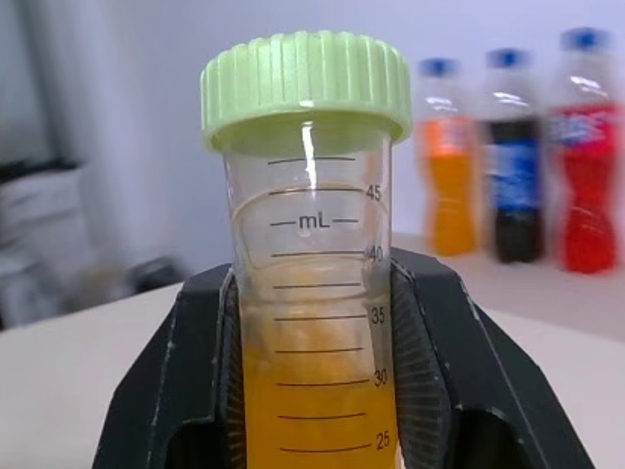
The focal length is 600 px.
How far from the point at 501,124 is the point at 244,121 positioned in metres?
0.665

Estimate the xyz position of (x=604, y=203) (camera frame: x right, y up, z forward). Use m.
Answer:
(0.304, 0.031, 0.654)

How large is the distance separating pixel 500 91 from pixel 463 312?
68.5cm

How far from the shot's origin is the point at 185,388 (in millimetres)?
67

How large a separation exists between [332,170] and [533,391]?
0.039 m

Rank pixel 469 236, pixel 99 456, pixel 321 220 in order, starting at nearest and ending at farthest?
pixel 99 456, pixel 321 220, pixel 469 236

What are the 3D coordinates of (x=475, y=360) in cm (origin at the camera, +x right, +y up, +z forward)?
(1.9, -1.5, 7.1)

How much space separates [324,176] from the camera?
0.283 feet

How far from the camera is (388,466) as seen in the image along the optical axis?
0.096m

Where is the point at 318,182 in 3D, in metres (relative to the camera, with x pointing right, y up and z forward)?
(0.001, 0.007, 0.086)

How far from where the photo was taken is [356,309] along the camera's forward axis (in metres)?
0.091

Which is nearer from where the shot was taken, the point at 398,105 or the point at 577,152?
the point at 398,105

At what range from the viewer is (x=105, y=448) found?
0.205 feet

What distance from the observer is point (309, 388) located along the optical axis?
91 mm

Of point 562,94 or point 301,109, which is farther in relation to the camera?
point 562,94

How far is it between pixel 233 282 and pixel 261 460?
0.029 metres

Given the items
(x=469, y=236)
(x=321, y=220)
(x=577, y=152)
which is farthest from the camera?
(x=469, y=236)

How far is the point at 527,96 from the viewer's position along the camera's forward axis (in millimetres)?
699

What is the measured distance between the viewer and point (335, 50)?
0.083 m

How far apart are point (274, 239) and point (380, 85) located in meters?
0.026

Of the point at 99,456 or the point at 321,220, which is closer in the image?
the point at 99,456

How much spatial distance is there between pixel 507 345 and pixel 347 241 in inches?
1.06

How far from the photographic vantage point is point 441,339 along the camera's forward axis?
7.5 centimetres
